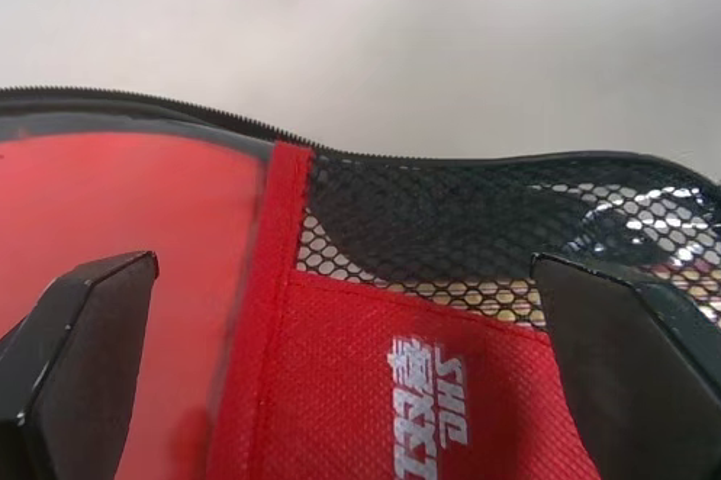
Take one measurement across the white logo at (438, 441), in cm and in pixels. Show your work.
True size ~ 1.2 cm
Endpoints: (395, 443), (468, 440)
Apparent size = sqrt((468 - 395)**2 + (443 - 440)**2) = 73 px
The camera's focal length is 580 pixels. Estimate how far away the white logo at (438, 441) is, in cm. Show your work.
Depth = focal length * true size / apparent size = 580 * 1.2 / 73 = 9.5 cm
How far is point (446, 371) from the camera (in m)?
0.106
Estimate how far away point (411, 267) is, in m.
0.124
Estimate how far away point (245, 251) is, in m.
0.133
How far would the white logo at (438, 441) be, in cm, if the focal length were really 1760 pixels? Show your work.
Depth = focal length * true size / apparent size = 1760 * 1.2 / 73 = 28.9 cm
